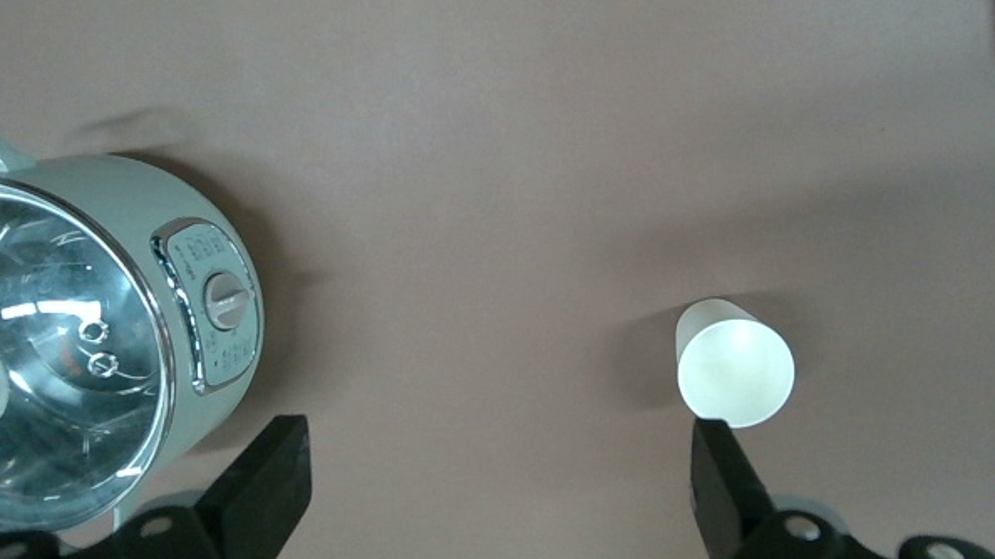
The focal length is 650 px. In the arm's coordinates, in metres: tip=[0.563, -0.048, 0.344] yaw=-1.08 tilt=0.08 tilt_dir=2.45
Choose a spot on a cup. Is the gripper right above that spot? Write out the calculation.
Cup: pixel (734, 364)
Where the gripper would land: (561, 235)
Offset right in the image: about 0.117 m
Offset up in the image: about -0.075 m
Image right, in the arm's axes = (cos(yaw), sin(yaw)) = (cos(-1.08), sin(-1.08)) = (0.471, -0.882)
Image up, in the arm's axes = (-sin(yaw), cos(yaw)) = (0.882, 0.471)
Move = offset right * image right + offset up * image up = 0.117 * (0.471, -0.882) + (-0.075) * (0.882, 0.471) = (-0.011, -0.139) m
Target = tip + move = (0.563, -0.048) + (-0.011, -0.139) = (0.552, -0.187) m
Length of the move = sqrt((-0.011)^2 + (-0.139)^2) = 0.139 m
Lined up (within 0.02 m)? 0.139 >= 0.02, so no
